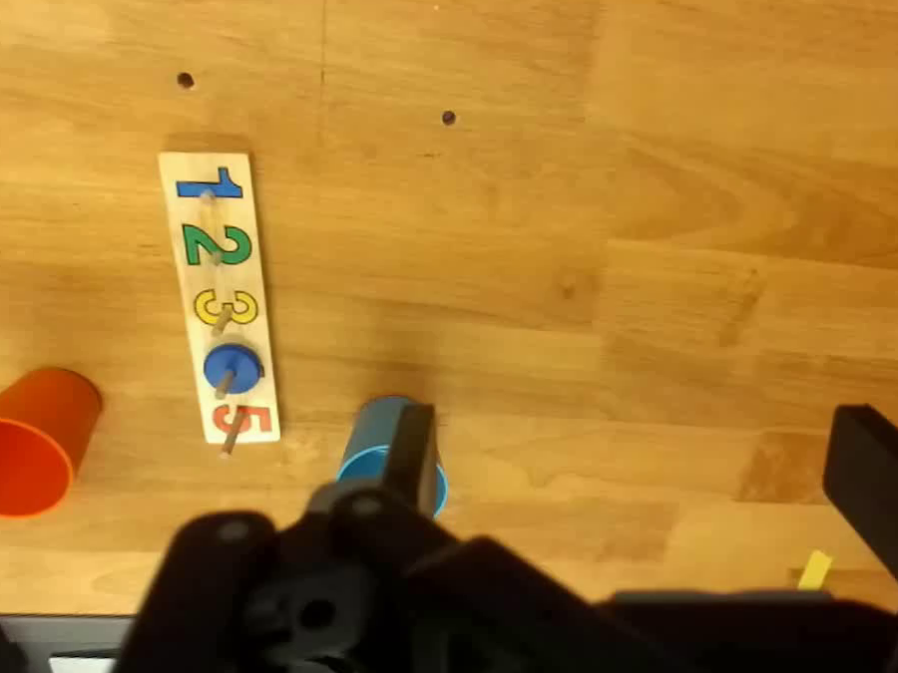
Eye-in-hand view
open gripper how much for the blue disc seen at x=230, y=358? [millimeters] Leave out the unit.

40

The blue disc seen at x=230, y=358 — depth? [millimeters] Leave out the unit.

512

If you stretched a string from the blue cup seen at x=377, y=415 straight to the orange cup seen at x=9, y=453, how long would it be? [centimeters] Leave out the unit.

24.6

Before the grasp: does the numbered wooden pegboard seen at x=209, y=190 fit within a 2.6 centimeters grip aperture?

No.

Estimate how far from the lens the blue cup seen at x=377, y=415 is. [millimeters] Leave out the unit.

538

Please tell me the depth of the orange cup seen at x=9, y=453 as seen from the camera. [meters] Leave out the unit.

0.496

